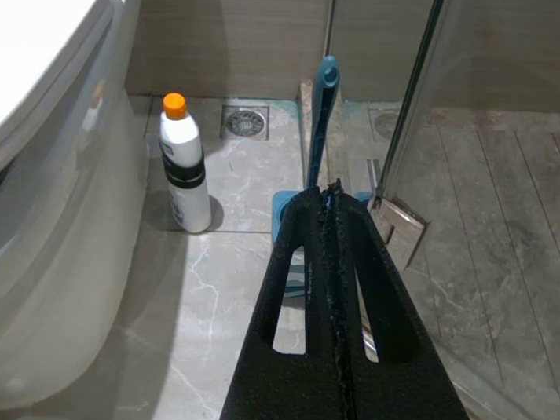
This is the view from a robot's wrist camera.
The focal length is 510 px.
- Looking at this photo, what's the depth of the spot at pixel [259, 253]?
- 86.5 centimeters
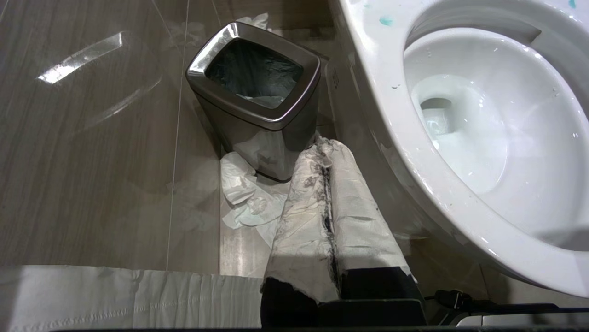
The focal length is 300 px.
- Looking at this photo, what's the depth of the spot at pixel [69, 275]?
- 13.4 centimeters
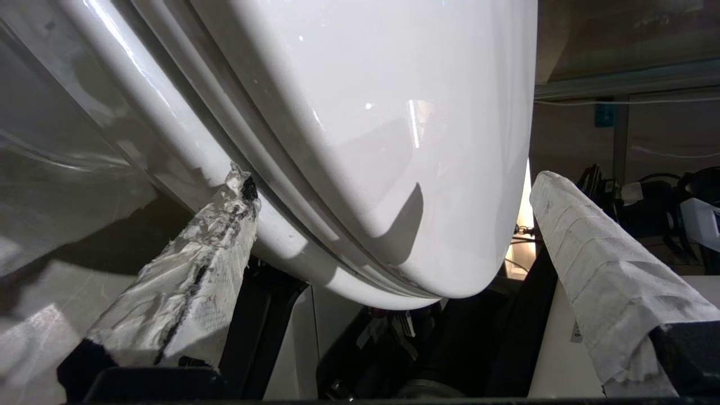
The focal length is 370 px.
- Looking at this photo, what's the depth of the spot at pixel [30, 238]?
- 37.9 centimeters
